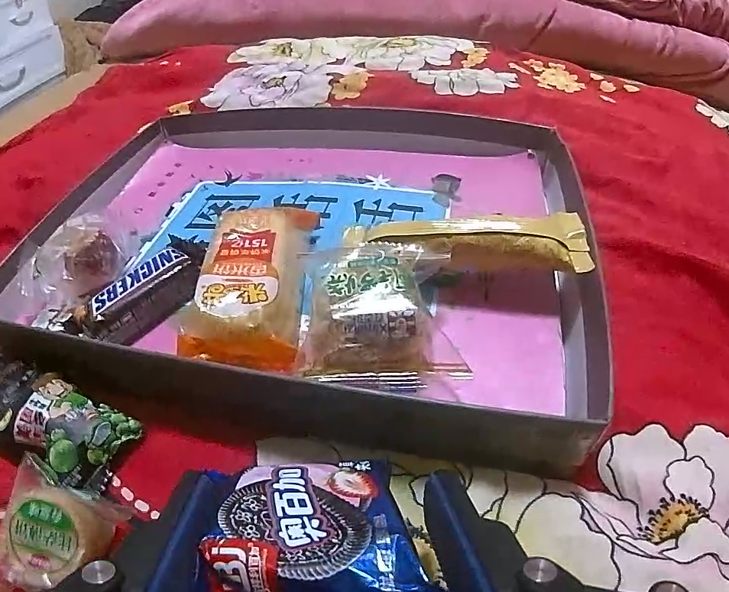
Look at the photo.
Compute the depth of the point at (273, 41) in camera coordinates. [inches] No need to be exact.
22 inches
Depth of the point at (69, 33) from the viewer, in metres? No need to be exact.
1.32 metres
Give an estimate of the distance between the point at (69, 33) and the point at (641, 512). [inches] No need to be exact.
79 inches
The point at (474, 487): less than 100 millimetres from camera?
Nope
